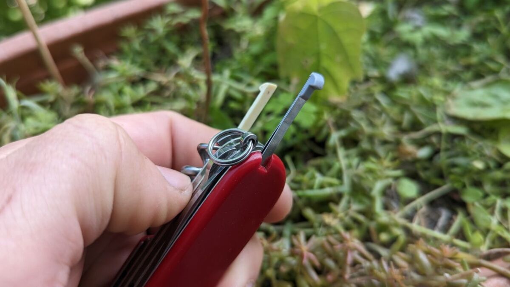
Tell me how long the metal ring loop at (244, 143) is, end to end. I need it in inches. Format: JSON -> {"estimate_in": 0.5}
